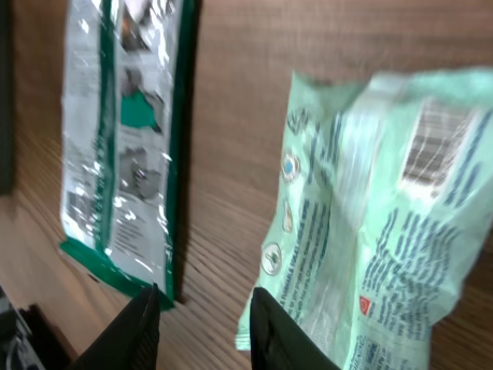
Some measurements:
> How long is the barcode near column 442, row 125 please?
About 2.4 centimeters
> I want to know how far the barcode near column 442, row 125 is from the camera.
About 10.4 centimeters
